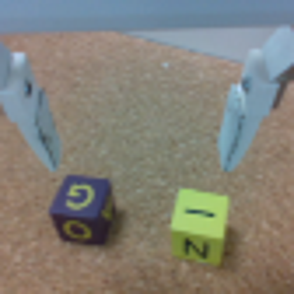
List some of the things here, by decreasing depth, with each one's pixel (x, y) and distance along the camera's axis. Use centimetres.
purple letter cube: [82, 208]; 25.3 cm
yellow letter cube: [197, 218]; 24.3 cm

